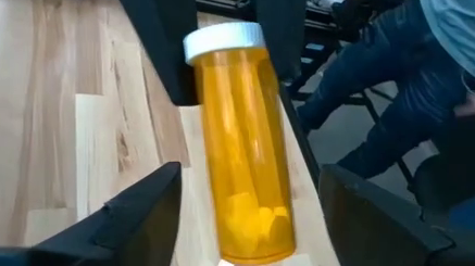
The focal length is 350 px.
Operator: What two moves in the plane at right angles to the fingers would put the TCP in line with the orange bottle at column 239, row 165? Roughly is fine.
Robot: left by 0.01 metres; up by 0.01 metres
